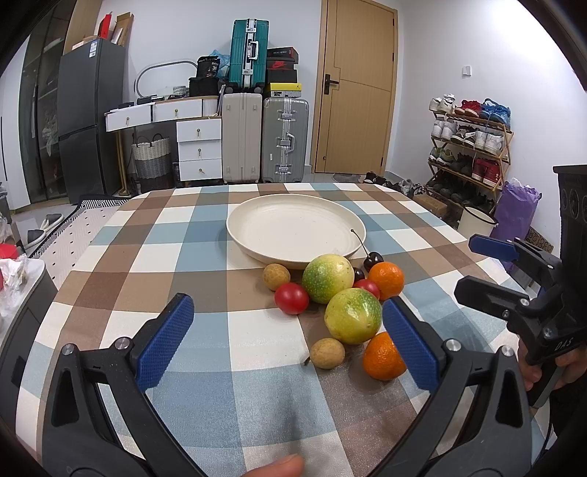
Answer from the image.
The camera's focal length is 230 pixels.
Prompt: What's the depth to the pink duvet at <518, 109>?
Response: can't see any pink duvet

Prompt: Is the surface at <350, 115> located more distant from the camera compared to the checked tablecloth at <206, 235>?
Response: yes

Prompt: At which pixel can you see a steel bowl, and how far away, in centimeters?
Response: can't see any steel bowl

Prompt: What distance separates the surface at <94, 208> from the surface at <385, 285>?
Response: roughly 228.2 centimeters

